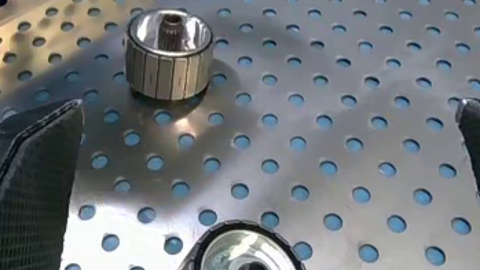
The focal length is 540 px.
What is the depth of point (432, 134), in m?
0.21
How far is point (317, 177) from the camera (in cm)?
20.0
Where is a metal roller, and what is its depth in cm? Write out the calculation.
Location: (169, 44)
Edge pixels: (169, 10), (169, 99)
Apparent size = 99 − 10 = 89 px
Physical size ≈ 3.6 cm
Distance = focal length × physical size / apparent size = 540 × 3.6 / 89 = 21.8 cm
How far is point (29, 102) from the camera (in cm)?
23.0
